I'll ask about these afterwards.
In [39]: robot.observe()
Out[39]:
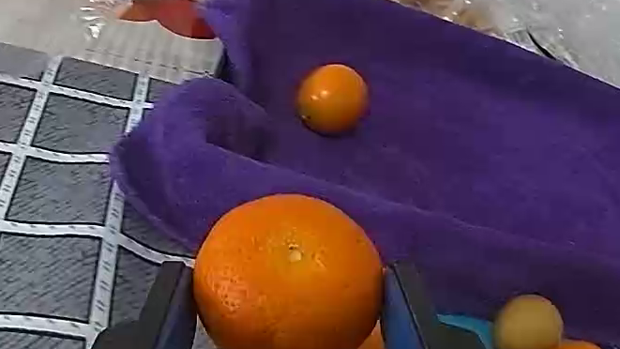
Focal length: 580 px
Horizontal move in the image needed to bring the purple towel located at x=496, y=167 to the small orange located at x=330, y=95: left.
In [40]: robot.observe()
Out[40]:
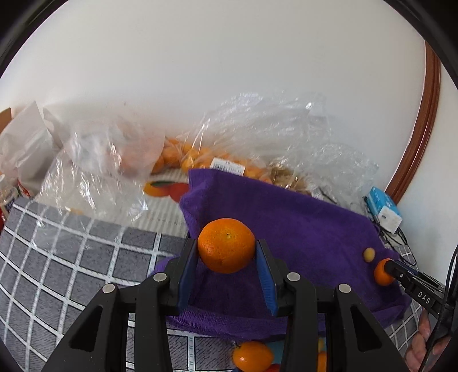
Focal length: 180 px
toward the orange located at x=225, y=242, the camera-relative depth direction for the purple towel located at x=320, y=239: closer
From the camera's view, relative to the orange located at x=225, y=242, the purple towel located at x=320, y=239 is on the right.
